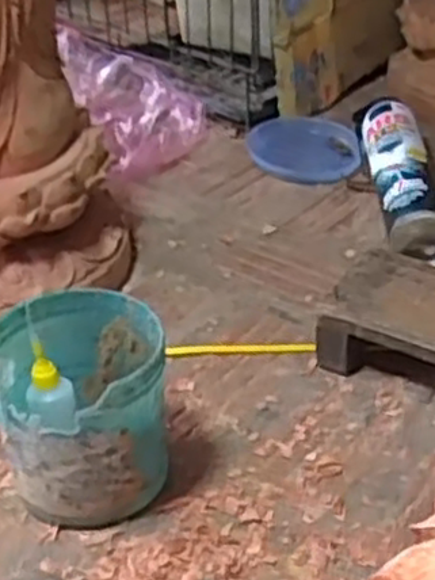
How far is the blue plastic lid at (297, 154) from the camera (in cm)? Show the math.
Opposite edges: (246, 148), (359, 148)
Physical span ≈ 13.1 cm
Span in the image = 359 − 246 = 113 px
Focal length ≈ 890 px
Distance from the camera = focal length × physical span / span in the image = 890 × 13.1 / 113 = 103.2 cm
